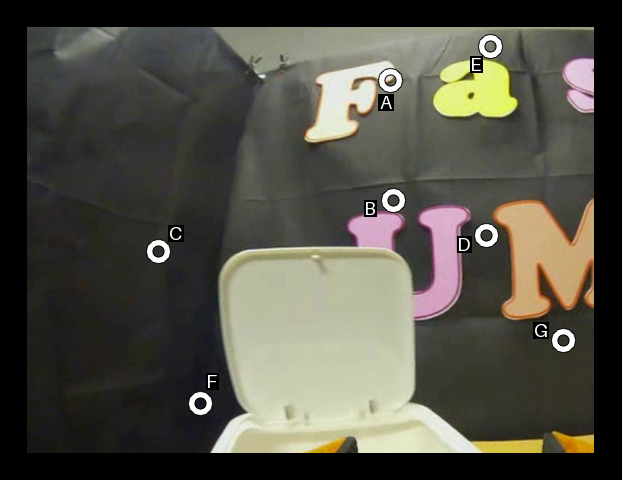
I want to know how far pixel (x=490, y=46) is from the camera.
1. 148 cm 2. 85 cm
2

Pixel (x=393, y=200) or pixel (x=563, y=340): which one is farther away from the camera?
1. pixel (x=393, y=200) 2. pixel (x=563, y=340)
1

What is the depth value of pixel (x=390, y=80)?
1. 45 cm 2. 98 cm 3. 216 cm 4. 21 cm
2

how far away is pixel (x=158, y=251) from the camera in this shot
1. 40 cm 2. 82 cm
2

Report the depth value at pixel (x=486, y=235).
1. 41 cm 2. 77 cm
2

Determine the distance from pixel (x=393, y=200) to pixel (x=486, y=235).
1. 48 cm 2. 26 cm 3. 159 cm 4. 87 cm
2

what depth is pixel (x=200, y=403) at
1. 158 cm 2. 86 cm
2

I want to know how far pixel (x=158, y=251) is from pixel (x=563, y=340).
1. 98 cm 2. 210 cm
1

